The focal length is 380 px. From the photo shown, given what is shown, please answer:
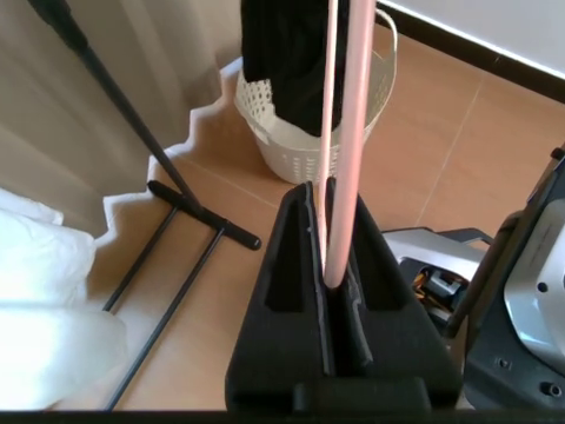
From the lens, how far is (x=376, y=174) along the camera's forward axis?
125.9 centimetres

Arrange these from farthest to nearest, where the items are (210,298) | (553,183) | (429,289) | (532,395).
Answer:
(210,298), (429,289), (553,183), (532,395)

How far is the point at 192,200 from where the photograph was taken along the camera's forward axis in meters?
1.089

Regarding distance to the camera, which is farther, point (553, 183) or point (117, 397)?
point (117, 397)

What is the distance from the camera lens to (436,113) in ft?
4.359

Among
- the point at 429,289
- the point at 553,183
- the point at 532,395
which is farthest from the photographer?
the point at 429,289

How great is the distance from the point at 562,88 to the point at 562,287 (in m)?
1.334

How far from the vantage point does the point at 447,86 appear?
1.365 meters

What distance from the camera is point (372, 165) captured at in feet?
4.168

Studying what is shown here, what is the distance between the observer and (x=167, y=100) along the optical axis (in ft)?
3.559

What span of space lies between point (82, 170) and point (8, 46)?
434mm

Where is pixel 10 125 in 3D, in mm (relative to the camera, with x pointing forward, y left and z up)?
(775, 543, 173)

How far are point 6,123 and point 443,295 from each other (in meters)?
1.016

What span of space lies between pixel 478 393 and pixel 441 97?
1.271 meters

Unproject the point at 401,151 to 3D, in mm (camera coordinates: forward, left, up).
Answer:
(1284, -401, 204)

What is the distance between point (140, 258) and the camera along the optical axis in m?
1.178

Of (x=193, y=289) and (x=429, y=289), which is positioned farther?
(x=193, y=289)

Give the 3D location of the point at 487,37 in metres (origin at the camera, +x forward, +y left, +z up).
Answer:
(1.293, -0.701, 0.597)

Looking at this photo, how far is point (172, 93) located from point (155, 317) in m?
0.651

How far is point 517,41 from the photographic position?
1.243 meters

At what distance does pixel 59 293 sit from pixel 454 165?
1.170m

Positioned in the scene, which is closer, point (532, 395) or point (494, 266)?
point (532, 395)

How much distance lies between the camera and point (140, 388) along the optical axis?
107.6 centimetres
